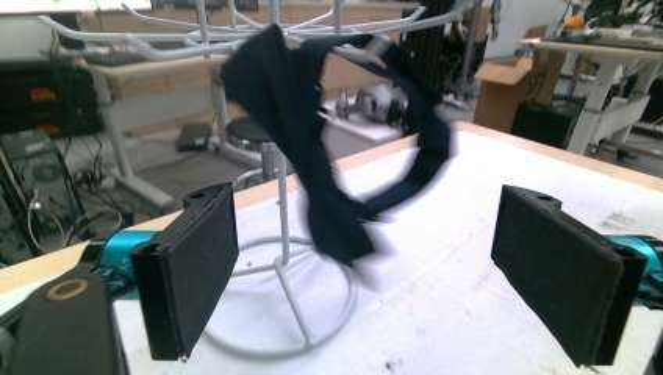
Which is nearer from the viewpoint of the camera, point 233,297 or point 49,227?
point 233,297

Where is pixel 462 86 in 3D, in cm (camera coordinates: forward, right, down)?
(342.2, 131.7, -102.2)

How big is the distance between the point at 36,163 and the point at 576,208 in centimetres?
160.5

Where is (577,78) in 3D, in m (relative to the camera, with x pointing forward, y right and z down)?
(3.518, 2.572, -1.139)

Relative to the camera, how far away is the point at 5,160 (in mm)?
1181

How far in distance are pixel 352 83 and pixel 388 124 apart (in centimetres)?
88.1

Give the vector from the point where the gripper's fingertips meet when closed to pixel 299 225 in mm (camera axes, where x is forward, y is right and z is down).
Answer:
(261, -45, 35)

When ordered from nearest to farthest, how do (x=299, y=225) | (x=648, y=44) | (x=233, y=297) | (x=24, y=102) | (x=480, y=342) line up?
(x=480, y=342) → (x=233, y=297) → (x=299, y=225) → (x=648, y=44) → (x=24, y=102)

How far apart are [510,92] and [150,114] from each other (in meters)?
1.984

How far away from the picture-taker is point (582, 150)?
5.876ft

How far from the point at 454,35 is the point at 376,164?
137.42 inches

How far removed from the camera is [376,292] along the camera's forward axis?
292mm

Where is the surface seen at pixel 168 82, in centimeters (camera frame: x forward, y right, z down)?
(200.1, -96.9, -62.7)

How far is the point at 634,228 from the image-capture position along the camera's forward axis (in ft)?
1.267

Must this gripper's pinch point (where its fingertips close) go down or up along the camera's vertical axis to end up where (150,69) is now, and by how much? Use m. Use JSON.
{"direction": "up", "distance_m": 0.418}

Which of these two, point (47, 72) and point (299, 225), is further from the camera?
point (47, 72)

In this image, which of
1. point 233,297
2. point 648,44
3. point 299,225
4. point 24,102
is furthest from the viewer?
point 24,102

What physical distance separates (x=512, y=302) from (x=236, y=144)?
108.6 centimetres

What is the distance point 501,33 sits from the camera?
3.801 metres

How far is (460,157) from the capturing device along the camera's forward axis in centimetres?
54.9

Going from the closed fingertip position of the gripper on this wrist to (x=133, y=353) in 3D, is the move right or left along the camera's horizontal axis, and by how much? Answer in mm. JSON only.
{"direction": "left", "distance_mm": 148}

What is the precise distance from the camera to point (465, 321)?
0.881 ft

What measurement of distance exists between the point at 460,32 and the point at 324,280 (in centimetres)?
368.3

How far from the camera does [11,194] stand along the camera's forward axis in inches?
43.48

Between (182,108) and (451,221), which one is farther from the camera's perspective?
(182,108)

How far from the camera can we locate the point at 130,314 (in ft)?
0.870

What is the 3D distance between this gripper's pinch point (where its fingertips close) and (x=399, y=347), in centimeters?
17.6
